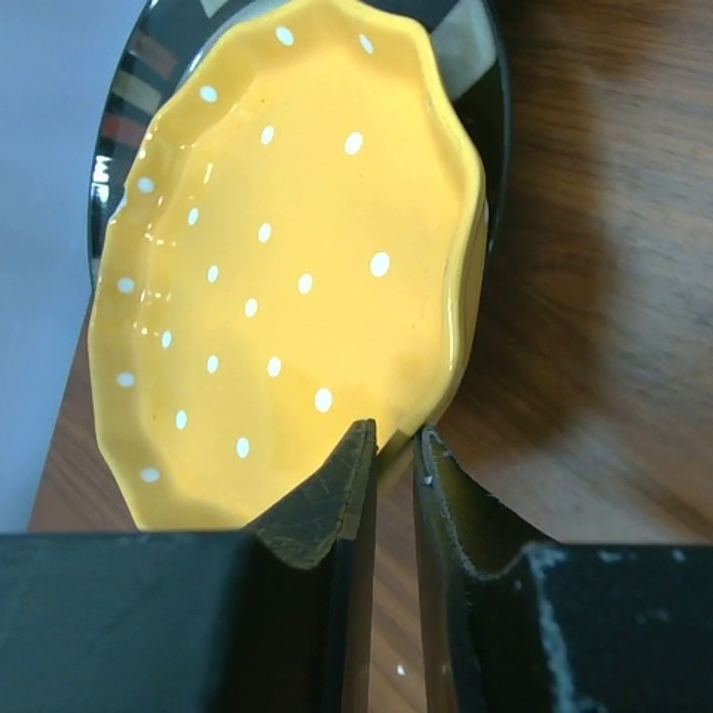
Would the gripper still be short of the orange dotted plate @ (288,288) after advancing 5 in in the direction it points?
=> nope
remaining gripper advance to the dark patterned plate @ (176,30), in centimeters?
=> 19.7 cm in the pointing direction.
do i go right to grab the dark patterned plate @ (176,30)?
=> nope
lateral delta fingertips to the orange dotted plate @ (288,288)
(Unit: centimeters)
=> Close to 3.5 cm to the left.
